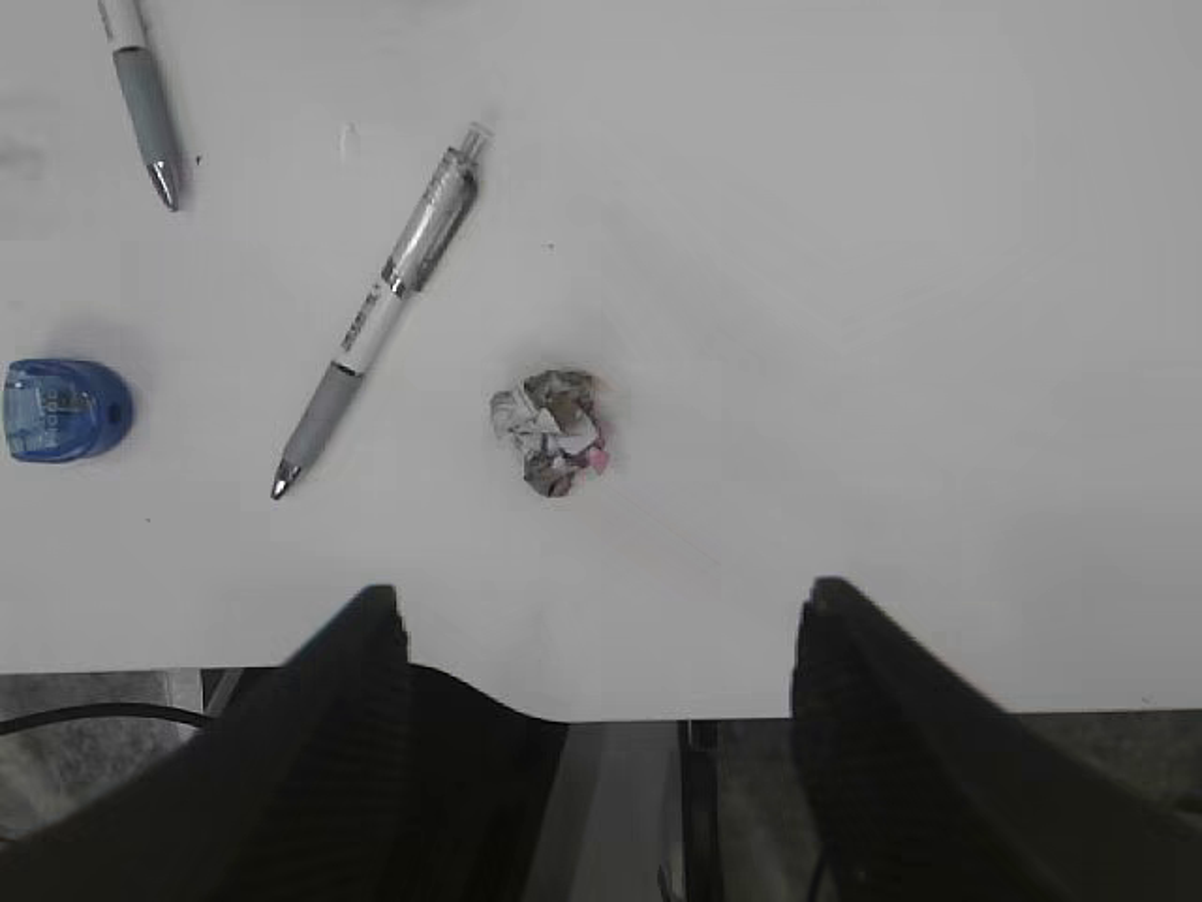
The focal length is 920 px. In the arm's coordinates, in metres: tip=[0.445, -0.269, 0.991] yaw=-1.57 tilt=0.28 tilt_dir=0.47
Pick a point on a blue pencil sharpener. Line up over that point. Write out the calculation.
Blue pencil sharpener: at (68, 408)
Going straight down, the gripper lands at: (659, 385)
Error right in the image ≈ -0.205 m
Error up in the image ≈ -0.009 m
Image right, in the arm's axes = (cos(yaw), sin(yaw)) = (cos(-1.57), sin(-1.57)) = (0.001, -1.000)
Image up, in the arm's axes = (-sin(yaw), cos(yaw)) = (1.000, 0.001)
Move = error right × image right + error up × image up = -0.205 × (0.001, -1.000) + (-0.009) × (1.000, 0.001) = (-0.009, 0.205) m
New position = tip + move = (0.445, -0.269) + (-0.009, 0.205) = (0.436, -0.064) m
Distance to move = √((-0.009)² + 0.205²) = 0.205 m
Lined up to begin with (within 0.02 m)? 0.205 ≥ 0.02, so no
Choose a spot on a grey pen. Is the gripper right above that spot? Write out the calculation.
Grey pen: at (444, 205)
Going straight down, the gripper lands at: (659, 385)
Error right in the image ≈ -0.073 m
Error up in the image ≈ 0.061 m
Image right, in the arm's axes = (cos(yaw), sin(yaw)) = (cos(-1.57), sin(-1.57)) = (0.001, -1.000)
Image up, in the arm's axes = (-sin(yaw), cos(yaw)) = (1.000, 0.001)
Move = error right × image right + error up × image up = -0.073 × (0.001, -1.000) + 0.061 × (1.000, 0.001) = (0.061, 0.073) m
New position = tip + move = (0.445, -0.269) + (0.061, 0.073) = (0.506, -0.196) m
Distance to move = √(0.061² + 0.073²) = 0.095 m
Lined up (within 0.02 m)? 0.095 ≥ 0.02, so no
